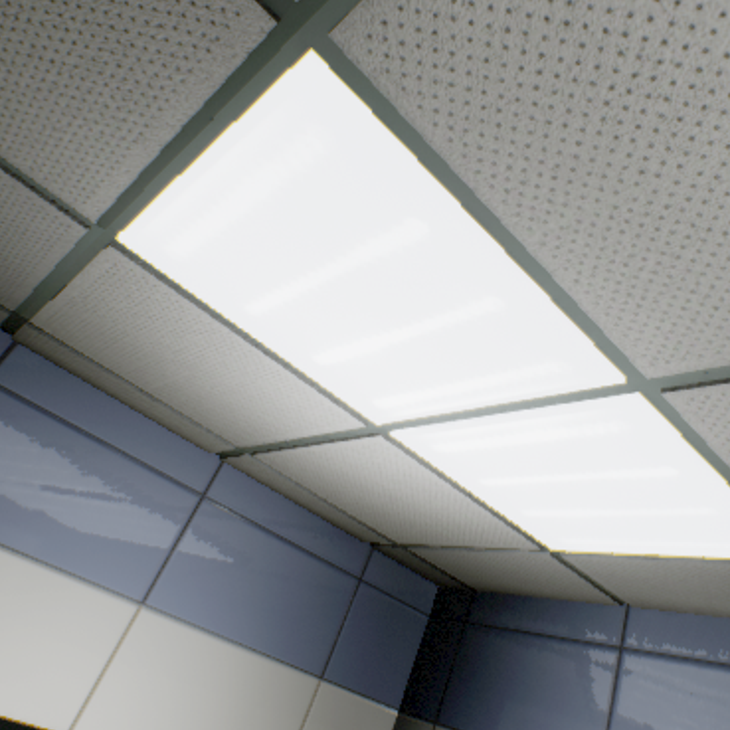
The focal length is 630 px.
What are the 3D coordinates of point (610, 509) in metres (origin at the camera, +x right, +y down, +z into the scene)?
(0.81, 0.47, 1.98)

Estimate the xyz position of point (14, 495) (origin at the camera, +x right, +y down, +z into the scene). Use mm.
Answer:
(-1320, 498, 2741)

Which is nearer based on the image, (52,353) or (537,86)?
(537,86)

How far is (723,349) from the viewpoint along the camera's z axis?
1148 millimetres

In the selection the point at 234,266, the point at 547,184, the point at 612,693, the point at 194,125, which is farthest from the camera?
the point at 612,693

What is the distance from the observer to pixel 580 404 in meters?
1.53

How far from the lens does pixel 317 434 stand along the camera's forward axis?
2.42 metres

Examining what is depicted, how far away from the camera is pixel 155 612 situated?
295 centimetres

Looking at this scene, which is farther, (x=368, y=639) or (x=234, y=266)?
(x=368, y=639)

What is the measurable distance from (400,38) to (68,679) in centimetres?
276

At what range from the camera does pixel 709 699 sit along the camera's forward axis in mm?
2330

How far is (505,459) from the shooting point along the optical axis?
1.97 m

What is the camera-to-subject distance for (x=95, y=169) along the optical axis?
59.6 inches

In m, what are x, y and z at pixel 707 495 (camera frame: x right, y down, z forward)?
(0.96, 0.37, 1.66)

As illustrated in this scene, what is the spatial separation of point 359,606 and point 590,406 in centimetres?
240

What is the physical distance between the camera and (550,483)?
1.99 metres

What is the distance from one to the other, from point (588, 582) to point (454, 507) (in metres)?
0.76

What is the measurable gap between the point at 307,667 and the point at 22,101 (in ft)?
9.24

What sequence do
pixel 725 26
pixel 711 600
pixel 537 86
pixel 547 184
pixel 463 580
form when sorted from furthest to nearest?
pixel 463 580, pixel 711 600, pixel 547 184, pixel 537 86, pixel 725 26

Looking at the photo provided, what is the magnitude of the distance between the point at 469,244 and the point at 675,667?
2.25 meters

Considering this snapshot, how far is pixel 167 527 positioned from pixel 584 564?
1.84m

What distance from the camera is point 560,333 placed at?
4.33 ft
